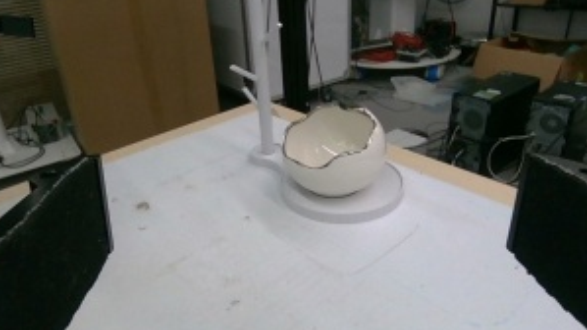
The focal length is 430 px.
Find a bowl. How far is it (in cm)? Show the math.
Pixel: (334, 140)
Edge pixels: (283, 151), (385, 151)
Apparent span = 385 − 283 = 102 px
Real span ≈ 13.0 cm
Distance = focal length × real span / apparent span = 430 × 13.0 / 102 = 54.8 cm
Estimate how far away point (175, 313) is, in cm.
41.8
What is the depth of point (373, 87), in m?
2.982
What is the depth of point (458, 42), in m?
3.309
